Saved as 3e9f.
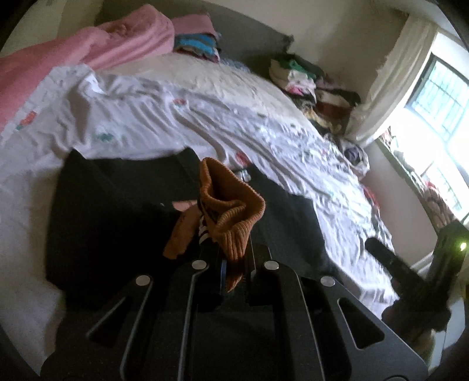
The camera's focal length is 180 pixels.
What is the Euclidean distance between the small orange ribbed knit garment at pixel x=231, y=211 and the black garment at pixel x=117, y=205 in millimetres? 157
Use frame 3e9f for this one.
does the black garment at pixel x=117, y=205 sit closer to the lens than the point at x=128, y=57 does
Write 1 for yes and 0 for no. 1
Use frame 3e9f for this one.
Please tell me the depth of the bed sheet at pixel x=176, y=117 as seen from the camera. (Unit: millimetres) 412
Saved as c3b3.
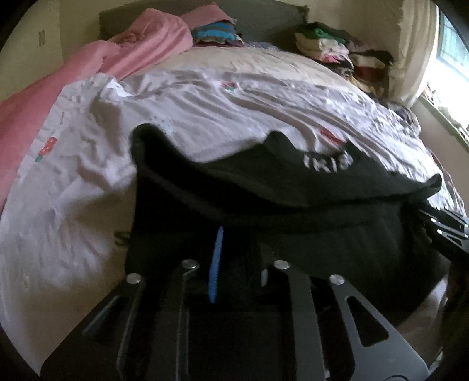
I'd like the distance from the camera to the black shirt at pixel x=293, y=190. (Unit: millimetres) 168
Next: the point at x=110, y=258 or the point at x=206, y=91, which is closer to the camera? point at x=110, y=258
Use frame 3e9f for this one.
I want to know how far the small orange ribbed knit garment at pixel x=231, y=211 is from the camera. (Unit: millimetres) 104
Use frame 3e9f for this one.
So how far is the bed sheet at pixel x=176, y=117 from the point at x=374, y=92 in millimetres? 2161
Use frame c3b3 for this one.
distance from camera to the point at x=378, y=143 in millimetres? 304
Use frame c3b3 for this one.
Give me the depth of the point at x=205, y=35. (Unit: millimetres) 1000
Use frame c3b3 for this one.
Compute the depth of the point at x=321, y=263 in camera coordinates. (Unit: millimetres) 122
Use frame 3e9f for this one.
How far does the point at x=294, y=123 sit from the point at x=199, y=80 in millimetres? 524
